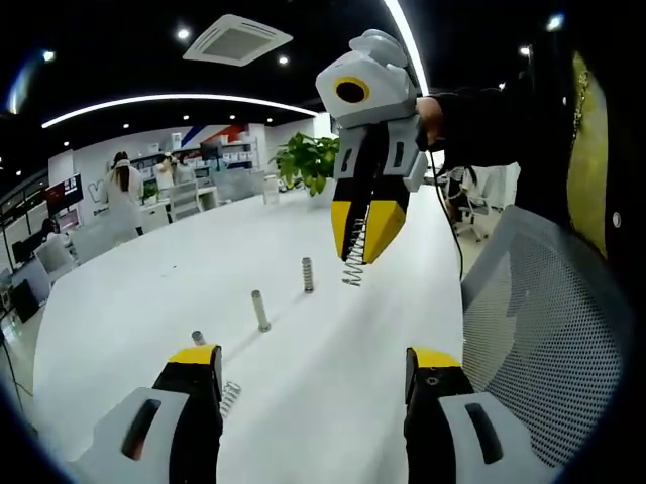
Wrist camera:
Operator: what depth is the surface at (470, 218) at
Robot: 263.2 centimeters.
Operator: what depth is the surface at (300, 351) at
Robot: 22.7 centimeters.
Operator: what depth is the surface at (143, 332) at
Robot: 23.6 centimeters.
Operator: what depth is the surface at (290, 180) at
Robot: 94.5 centimeters.
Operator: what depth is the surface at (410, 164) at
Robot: 13.9 centimeters.
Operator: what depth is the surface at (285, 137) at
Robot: 614.5 centimeters.
